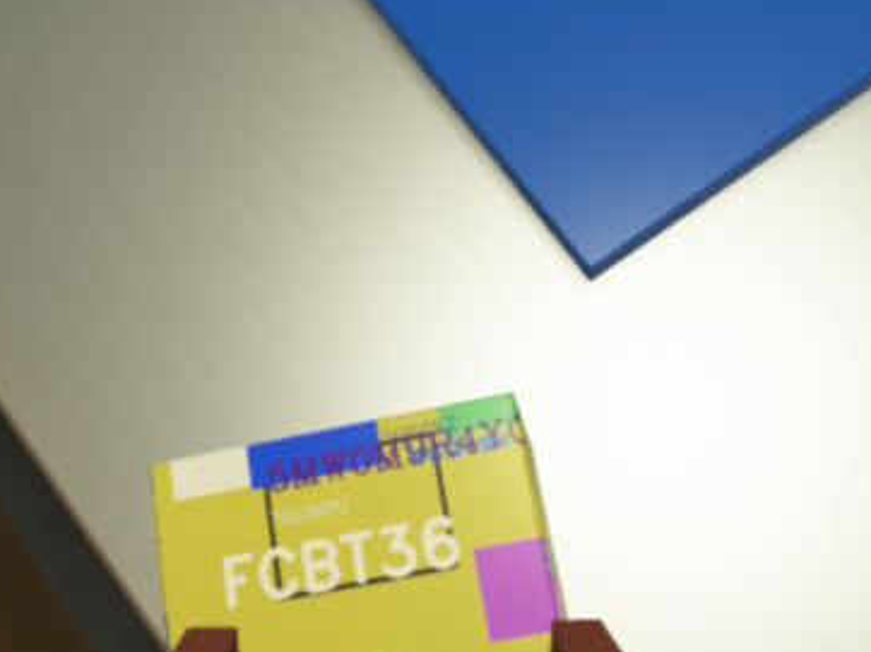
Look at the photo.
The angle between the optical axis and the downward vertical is 19°.
